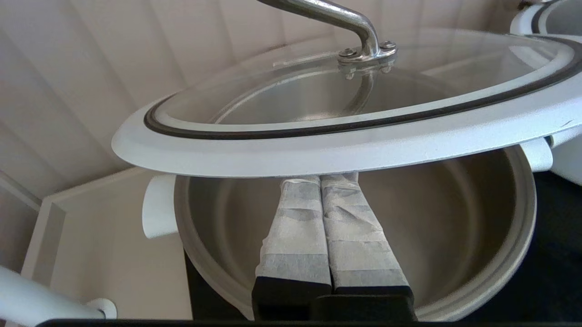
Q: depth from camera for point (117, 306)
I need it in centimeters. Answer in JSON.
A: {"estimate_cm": 30.2}
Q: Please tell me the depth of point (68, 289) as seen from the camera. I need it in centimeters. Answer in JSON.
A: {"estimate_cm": 32.6}
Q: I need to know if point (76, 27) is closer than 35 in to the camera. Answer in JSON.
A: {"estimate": true}
